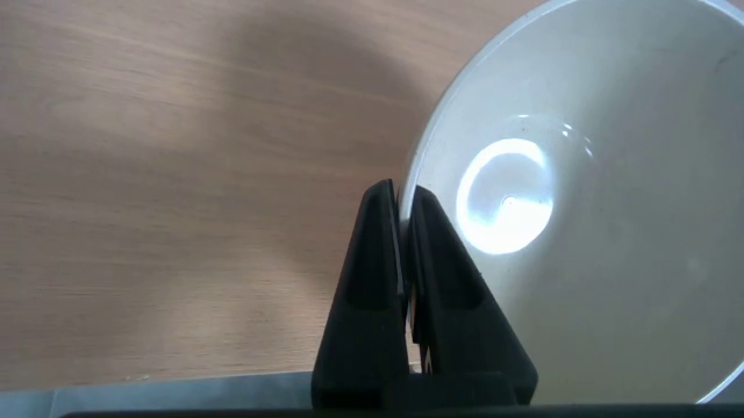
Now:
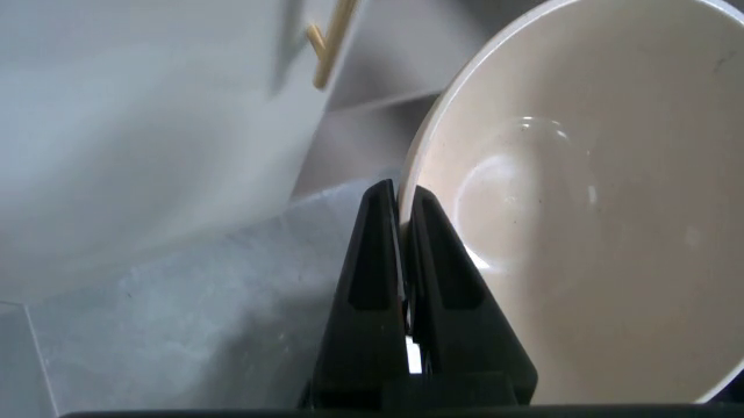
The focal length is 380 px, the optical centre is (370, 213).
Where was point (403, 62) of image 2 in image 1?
hidden
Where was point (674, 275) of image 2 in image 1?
out of view
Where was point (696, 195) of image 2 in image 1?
out of view
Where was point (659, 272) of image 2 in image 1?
out of view
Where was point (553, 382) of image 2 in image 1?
out of view
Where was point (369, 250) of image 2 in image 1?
on the gripper
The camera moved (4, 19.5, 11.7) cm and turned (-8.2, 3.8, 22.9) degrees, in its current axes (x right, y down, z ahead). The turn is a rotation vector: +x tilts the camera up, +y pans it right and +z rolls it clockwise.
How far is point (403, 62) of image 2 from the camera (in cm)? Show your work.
In image 1: hidden, so can't triangulate
Depth by eye ~ 52.5 cm
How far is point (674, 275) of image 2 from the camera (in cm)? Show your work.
In image 1: out of view, so can't triangulate
Depth by eye ~ 14.6 cm
